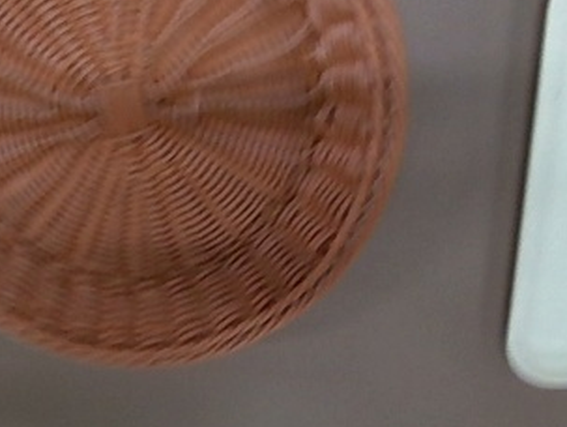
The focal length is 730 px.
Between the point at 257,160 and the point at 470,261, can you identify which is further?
the point at 470,261

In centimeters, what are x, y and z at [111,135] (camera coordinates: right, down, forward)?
(-10.0, -4.5, 41.4)

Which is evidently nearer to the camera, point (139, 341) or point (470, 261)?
point (139, 341)

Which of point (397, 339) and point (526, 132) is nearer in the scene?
point (526, 132)

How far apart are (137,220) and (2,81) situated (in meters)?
0.112

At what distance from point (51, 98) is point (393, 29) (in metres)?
0.190

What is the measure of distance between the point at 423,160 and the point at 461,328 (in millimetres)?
117

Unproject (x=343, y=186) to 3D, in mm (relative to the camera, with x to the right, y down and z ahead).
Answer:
(31, -14, 405)

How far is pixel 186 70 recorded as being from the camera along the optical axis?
0.405 meters

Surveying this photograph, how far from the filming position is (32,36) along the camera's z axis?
395mm

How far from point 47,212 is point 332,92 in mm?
183

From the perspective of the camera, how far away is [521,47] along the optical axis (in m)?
0.426

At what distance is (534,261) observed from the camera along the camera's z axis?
46.8cm

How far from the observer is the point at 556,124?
0.440 meters

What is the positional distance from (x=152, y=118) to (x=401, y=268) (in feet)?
0.594

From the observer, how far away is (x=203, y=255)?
1.462ft

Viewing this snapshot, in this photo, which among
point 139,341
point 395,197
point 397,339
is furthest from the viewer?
point 397,339

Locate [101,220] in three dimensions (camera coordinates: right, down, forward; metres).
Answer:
(-0.111, 0.004, 0.433)

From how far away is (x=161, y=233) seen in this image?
43.8 centimetres

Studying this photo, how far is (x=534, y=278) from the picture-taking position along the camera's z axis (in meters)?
0.473

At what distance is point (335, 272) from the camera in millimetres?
406

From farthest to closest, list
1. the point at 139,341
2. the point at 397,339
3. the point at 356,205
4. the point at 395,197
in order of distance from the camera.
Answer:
the point at 397,339
the point at 395,197
the point at 139,341
the point at 356,205

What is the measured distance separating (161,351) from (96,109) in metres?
0.145
